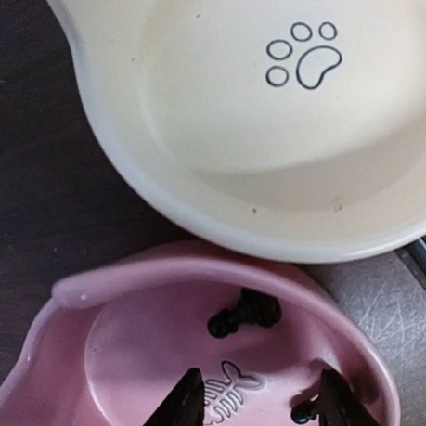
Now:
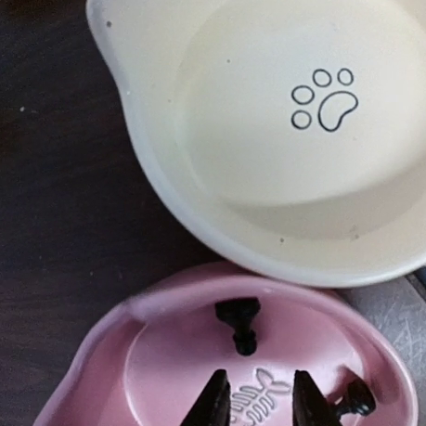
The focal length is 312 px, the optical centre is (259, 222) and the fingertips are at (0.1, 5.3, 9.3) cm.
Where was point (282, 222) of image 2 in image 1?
[255, 190]
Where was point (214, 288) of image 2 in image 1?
[168, 263]
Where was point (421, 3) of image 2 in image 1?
out of view
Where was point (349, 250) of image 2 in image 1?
[332, 221]
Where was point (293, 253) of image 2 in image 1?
[268, 225]
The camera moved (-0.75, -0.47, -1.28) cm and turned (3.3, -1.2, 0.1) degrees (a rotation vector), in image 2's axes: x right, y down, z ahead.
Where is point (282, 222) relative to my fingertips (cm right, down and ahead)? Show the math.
Same point in image 1: (255, 190)
Lens distortion: small
Corrected for the turn = (255, 190) rotated by (-3.3, 1.2, -0.1) degrees = (261, 208)
Parallax in x = 261 - 282 = -21 px
Pixels from centre = 261 - 259 = 2 px
Depth = (focal length × move right - pixels from centre × move ahead) / parallax = (312 × (-0.75) - 2 × (-1.28)) / (-21) = (-234 - (-2.56)) / (-21) = -231.44 / (-21) = 11.0 cm
Right of the camera = (x - centre x) × depth / focal length = (282 - 259) × 11.0 / 312 = 0.8 cm
Down from the camera = (y - centre y) × depth / focal length = (222 - 222) × 11.0 / 312 = 0.0 cm
Offset = (right, down, depth) - fingertips = (0.8, 0.0, 11.0) - (0.1, 5.3, 9.3) = (0.7, -5.3, 1.7) cm
Would the fingertips close on that exact spot? no
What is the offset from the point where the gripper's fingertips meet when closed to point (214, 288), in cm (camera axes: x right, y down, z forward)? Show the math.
Same point in image 1: (168, 263)
Lens distortion: small
Corrected for the turn = (168, 263) rotated by (-3.3, 1.2, -0.1) degrees = (174, 281)
Parallax in x = 174 - 214 = -40 px
Pixels from centre = 174 - 259 = -85 px
Depth = (focal length × move right - pixels from centre × move ahead) / parallax = (312 × (-0.75) - (-85) × (-1.28)) / (-40) = (-234 - 108.8) / (-40) = -342.8 / (-40) = 8.6 cm
Right of the camera = (x - centre x) × depth / focal length = (214 - 259) × 8.6 / 312 = -1.2 cm
Down from the camera = (y - centre y) × depth / focal length = (288 - 222) × 8.6 / 312 = 1.8 cm
Offset = (right, down, depth) - fingertips = (-1.2, 1.8, 8.6) - (0.1, 5.3, 9.3) = (-1.3, -3.5, -0.7) cm
Would the fingertips close on that exact spot? no
